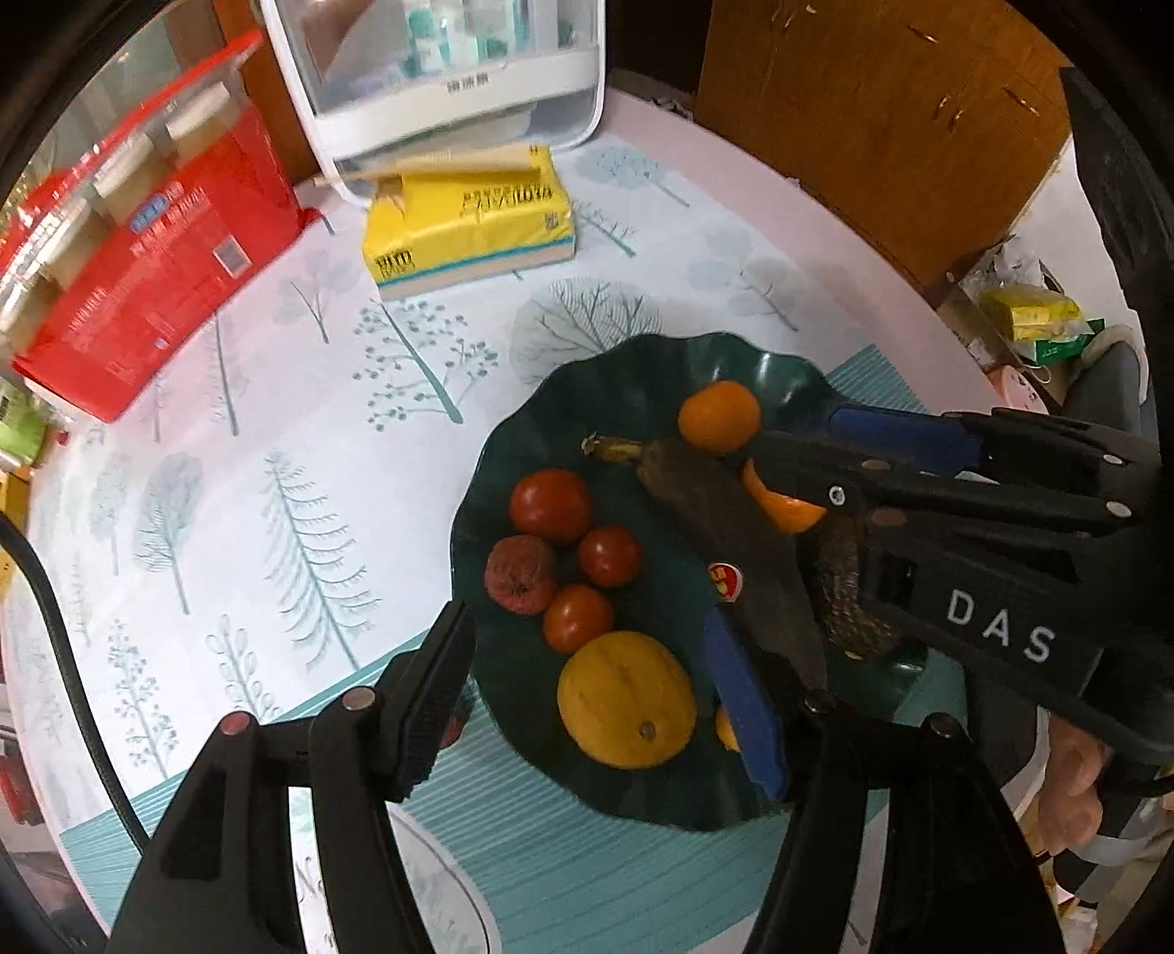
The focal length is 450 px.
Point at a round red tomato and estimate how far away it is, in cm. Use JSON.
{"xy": [580, 614], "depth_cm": 17.8}
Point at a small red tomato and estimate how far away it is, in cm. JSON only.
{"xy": [609, 555], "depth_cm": 18.5}
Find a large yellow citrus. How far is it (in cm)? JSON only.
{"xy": [625, 693], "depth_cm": 14.3}
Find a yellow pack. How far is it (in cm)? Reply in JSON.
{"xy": [450, 223], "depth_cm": 22.5}
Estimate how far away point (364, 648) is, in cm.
19.7
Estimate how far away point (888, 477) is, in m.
0.08
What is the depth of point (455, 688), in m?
0.10
